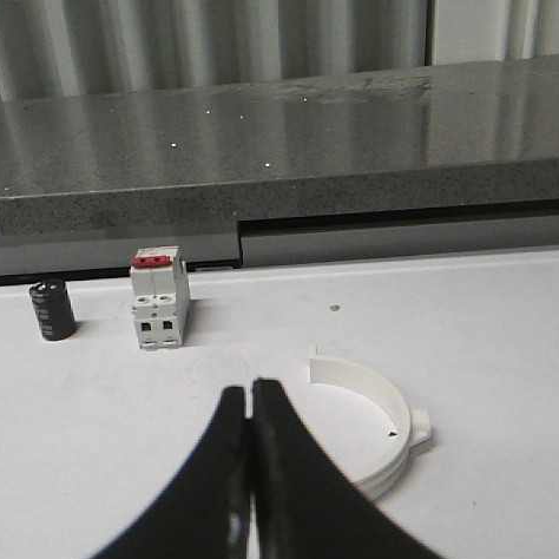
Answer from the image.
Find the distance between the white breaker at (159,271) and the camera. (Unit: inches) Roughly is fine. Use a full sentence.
From where the picture was taken, the white breaker at (159,271) is about 18 inches away.
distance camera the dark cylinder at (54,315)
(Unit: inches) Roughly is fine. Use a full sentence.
The distance from the camera to the dark cylinder at (54,315) is 19 inches.
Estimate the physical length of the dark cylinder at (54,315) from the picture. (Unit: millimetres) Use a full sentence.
The length of the dark cylinder at (54,315) is about 51 millimetres.
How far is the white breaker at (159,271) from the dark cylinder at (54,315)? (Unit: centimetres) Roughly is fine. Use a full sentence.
In the real scene, the white breaker at (159,271) and the dark cylinder at (54,315) are separated by 11 centimetres, point to point.
